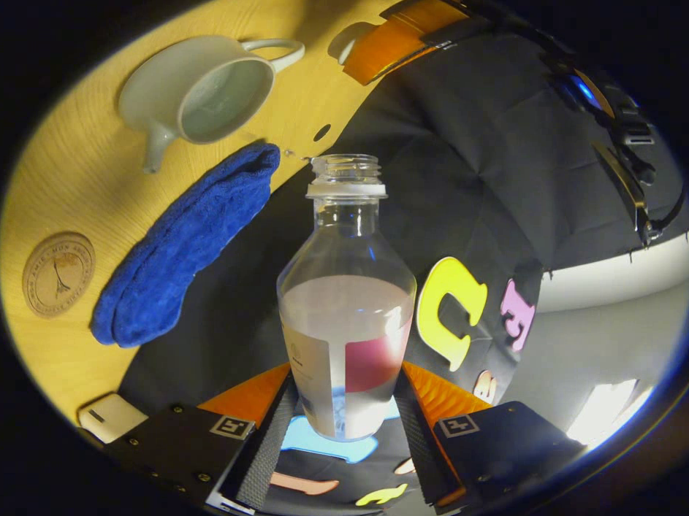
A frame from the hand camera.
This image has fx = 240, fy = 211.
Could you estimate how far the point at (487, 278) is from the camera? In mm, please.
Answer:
The depth is 675 millimeters.
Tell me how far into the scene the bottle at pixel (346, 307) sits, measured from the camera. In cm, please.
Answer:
The bottle at pixel (346, 307) sits about 7.3 centimeters away.
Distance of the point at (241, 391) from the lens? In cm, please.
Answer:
8.9 centimeters or so.
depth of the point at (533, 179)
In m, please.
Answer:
Close to 0.633 meters.
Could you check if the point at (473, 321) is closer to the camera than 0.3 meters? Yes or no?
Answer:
No.
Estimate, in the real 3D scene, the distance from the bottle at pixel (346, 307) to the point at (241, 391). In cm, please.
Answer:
Best guess: 7.8 centimeters.
